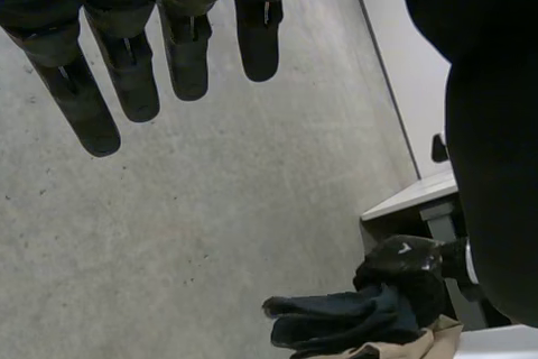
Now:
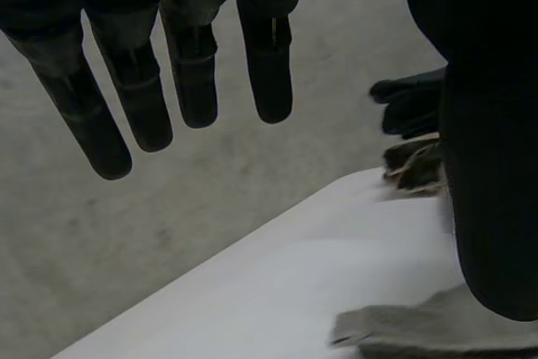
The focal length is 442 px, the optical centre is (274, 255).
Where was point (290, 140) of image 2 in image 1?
[175, 338]
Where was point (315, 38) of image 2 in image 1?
[198, 238]
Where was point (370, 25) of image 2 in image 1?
[247, 223]
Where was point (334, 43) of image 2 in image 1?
[216, 241]
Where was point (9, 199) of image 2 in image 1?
out of view
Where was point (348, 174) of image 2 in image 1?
out of view
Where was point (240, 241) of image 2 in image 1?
out of view
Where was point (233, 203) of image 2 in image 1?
out of view
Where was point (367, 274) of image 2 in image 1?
out of view
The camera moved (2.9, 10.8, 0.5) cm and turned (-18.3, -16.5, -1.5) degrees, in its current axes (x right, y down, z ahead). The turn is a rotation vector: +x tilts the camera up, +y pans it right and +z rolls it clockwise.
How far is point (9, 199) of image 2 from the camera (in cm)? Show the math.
In image 1: out of view, so can't triangulate
Depth ≈ 58.4 cm
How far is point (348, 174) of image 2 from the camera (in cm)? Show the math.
In image 1: out of view, so can't triangulate
Depth ≈ 97.7 cm
